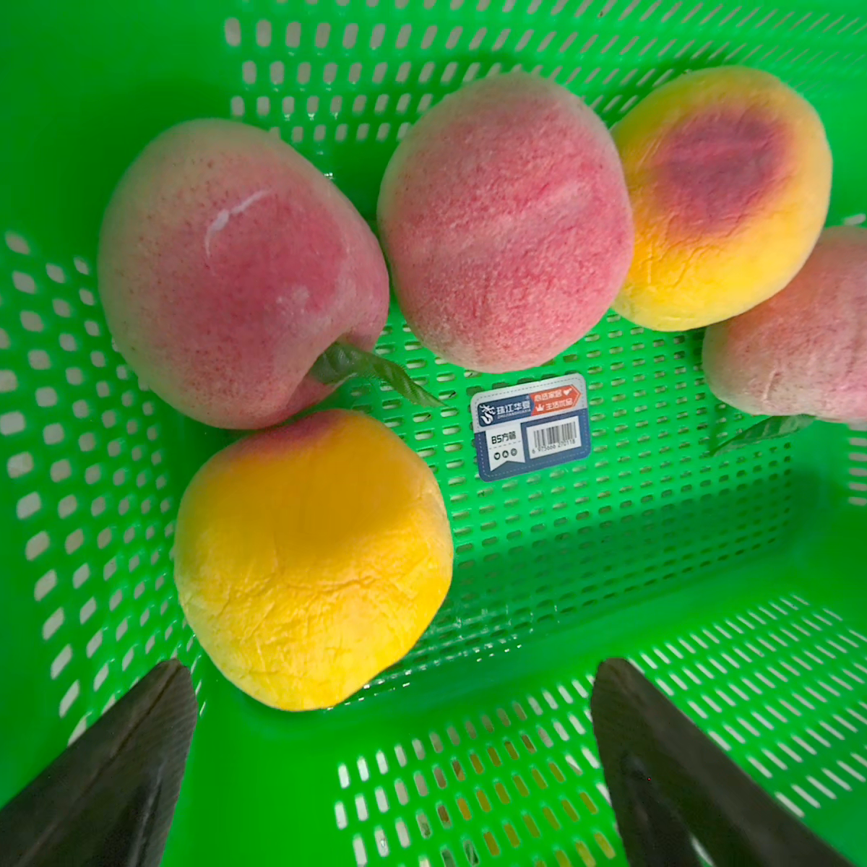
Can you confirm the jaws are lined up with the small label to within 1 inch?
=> no
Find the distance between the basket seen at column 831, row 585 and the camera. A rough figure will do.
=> 9 inches
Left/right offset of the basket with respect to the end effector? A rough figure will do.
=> right 9 inches
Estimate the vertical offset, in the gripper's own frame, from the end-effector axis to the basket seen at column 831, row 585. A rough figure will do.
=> down 3 inches
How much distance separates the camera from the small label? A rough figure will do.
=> 8 inches
